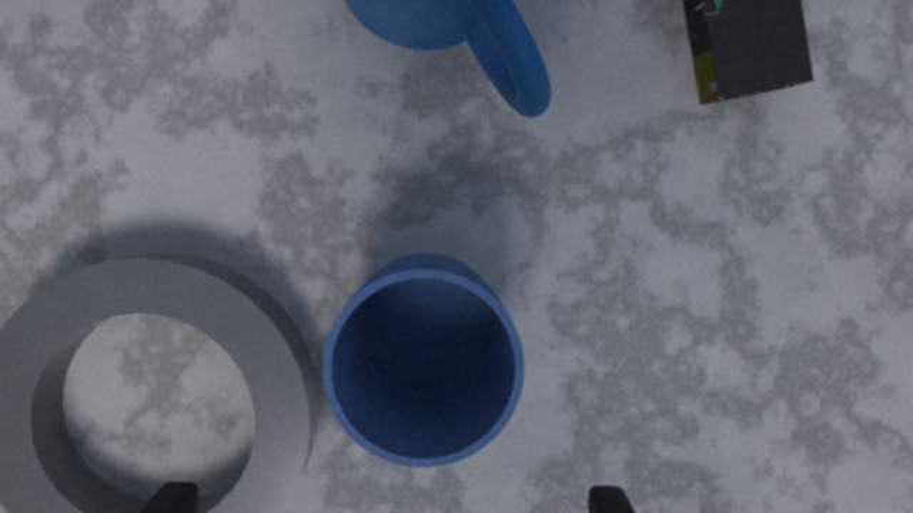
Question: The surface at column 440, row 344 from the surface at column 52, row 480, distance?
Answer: about 5.6 inches

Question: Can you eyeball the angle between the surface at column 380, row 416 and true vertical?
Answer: about 1 degree

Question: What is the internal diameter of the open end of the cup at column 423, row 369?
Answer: about 2.0 inches

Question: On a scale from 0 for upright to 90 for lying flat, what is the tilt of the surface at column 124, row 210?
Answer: about 90 degrees

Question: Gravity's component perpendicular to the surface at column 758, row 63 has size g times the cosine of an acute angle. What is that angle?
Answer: about 0 degrees

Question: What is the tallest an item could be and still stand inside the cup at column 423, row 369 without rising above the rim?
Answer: about 2.7 inches

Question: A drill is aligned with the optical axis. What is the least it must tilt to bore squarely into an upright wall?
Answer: about 85 degrees

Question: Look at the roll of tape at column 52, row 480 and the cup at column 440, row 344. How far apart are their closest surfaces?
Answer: about 0.6 inches

